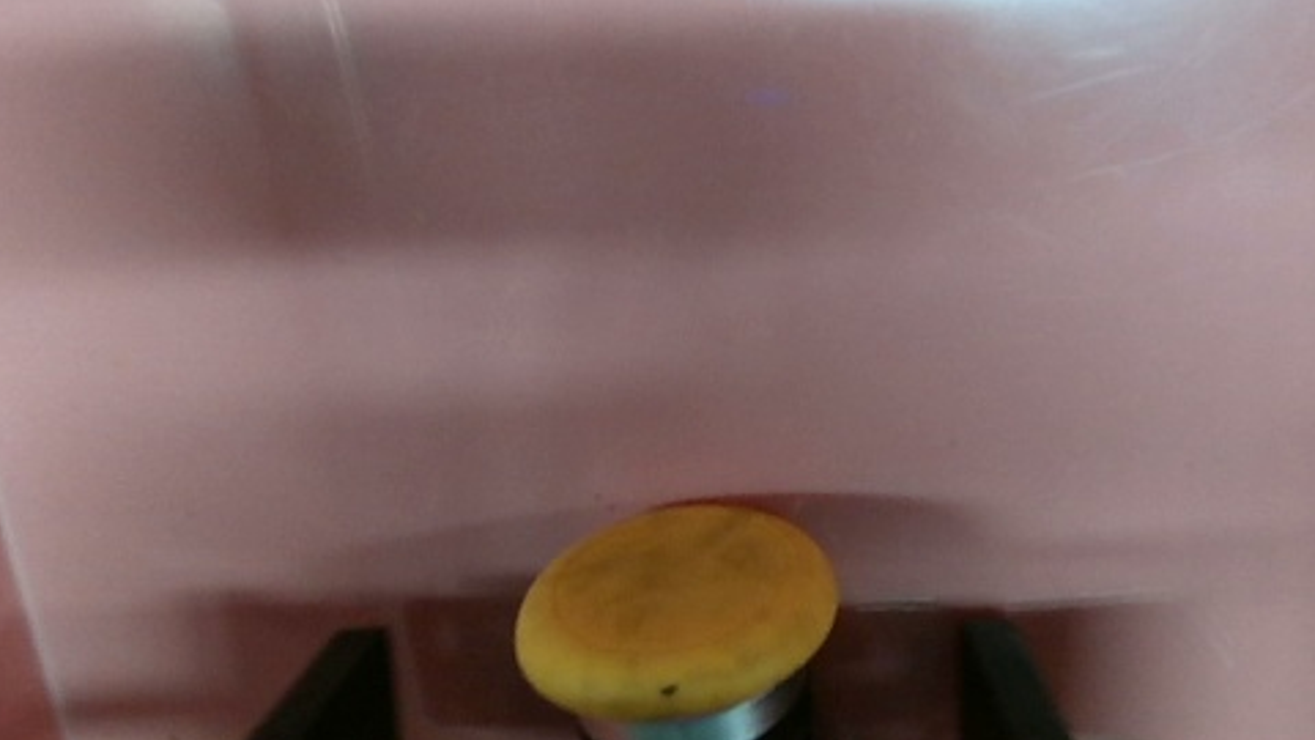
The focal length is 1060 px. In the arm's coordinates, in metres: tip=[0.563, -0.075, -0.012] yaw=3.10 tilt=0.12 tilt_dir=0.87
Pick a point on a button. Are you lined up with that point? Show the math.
Button: at (683, 694)
Going straight down, the gripper lands at: (681, 686)
Gap right in the picture: about 0.007 m
Gap up in the picture: about 0.027 m
Picture right, in the arm's axes = (cos(yaw), sin(yaw)) = (cos(3.10), sin(3.10)) = (-0.999, 0.042)
Picture up, in the arm's axes = (-sin(yaw), cos(yaw)) = (-0.042, -0.999)
Move = gap right * picture right + gap up * picture up = 0.007 * (-0.999, 0.042) + 0.027 * (-0.042, -0.999) = (-0.008, -0.027) m
Goal = tip + move = (0.563, -0.075) + (-0.008, -0.027) = (0.555, -0.102) m
Distance to move = sqrt((-0.008)^2 + (-0.027)^2) = 0.028 m
Lined up (within 0.02 m)? 0.028 >= 0.02, so no
